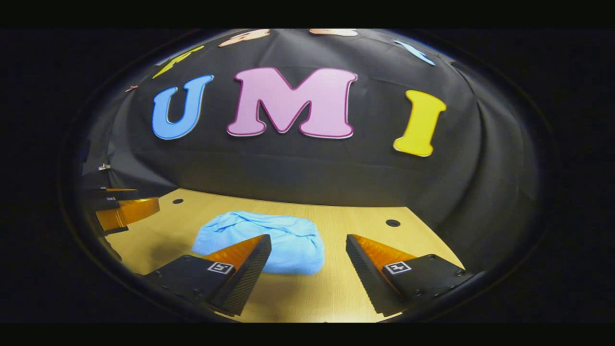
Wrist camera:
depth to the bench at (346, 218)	52 cm
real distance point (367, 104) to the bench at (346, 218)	45 cm
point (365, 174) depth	49 cm
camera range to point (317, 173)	50 cm
